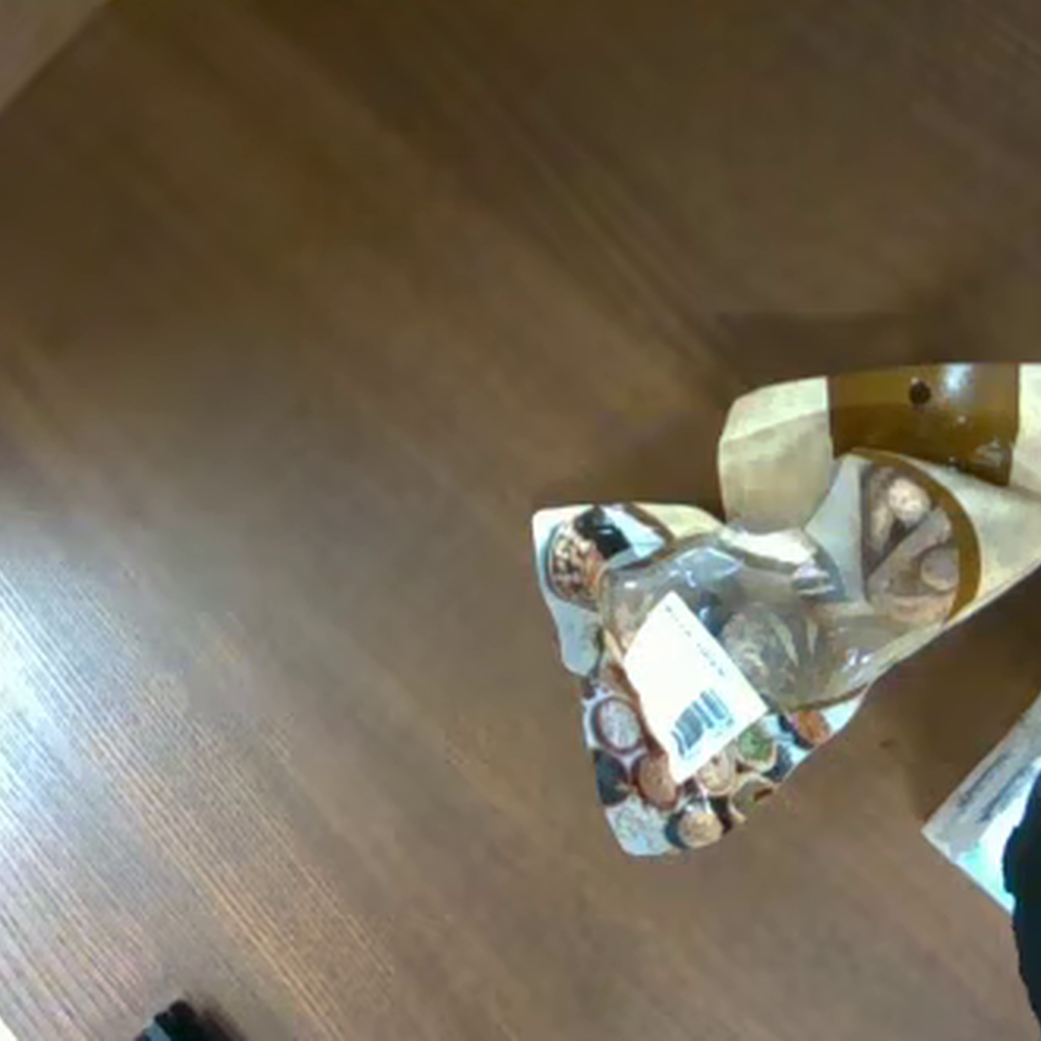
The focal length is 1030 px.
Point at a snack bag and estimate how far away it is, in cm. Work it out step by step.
Pixel: (919, 474)
Edge pixels: (760, 393), (906, 654)
Size in the image = sqrt((906 - 760)^2 + (654 - 393)^2) = 299 px
Actual size: about 10.5 cm
Distance = focal length * actual size / size in the image = 1030 * 10.5 / 299 = 36.2 cm
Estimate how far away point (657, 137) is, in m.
0.44
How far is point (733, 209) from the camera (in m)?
0.43
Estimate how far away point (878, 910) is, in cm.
36.9
